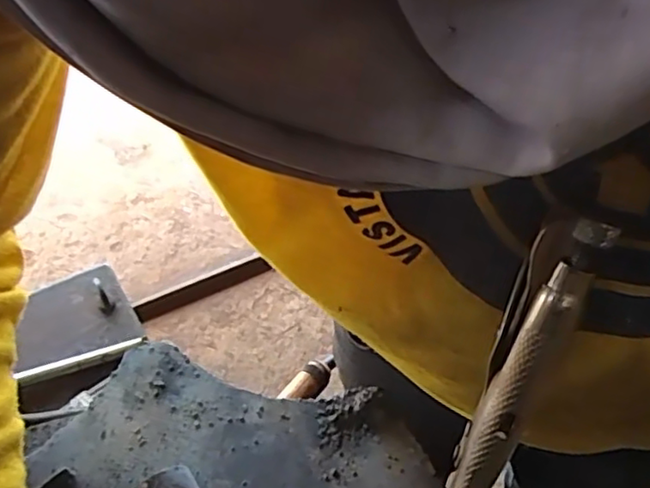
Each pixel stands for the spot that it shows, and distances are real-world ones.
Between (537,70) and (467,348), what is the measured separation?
171 millimetres

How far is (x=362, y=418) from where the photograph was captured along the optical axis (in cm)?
33.4

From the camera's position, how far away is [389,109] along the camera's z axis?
18.5 centimetres

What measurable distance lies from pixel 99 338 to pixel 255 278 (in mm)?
724

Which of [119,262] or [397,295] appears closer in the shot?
[397,295]

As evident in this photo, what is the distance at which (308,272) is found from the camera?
31.1cm

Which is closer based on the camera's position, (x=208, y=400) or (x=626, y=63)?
(x=626, y=63)

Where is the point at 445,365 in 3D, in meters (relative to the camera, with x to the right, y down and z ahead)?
(0.061, 0.063, 0.320)

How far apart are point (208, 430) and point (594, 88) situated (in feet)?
0.86

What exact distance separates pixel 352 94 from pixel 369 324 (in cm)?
16.3

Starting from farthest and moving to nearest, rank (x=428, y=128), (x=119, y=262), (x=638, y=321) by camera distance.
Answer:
(x=119, y=262) > (x=638, y=321) > (x=428, y=128)

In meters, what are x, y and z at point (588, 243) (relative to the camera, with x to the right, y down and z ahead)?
(0.082, 0.001, 0.202)

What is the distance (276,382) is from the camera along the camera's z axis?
1.28m

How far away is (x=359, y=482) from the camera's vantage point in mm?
318

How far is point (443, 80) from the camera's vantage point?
17.9cm

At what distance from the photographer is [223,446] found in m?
0.33

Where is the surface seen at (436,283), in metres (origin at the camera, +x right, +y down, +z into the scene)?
(0.049, 0.019, 0.282)

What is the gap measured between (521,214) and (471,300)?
47 mm

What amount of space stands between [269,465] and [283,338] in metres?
1.03

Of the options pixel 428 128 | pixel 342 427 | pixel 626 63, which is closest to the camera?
pixel 626 63

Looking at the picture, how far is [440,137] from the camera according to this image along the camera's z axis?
0.596 feet

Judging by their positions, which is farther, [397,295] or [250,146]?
[397,295]

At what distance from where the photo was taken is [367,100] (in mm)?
185
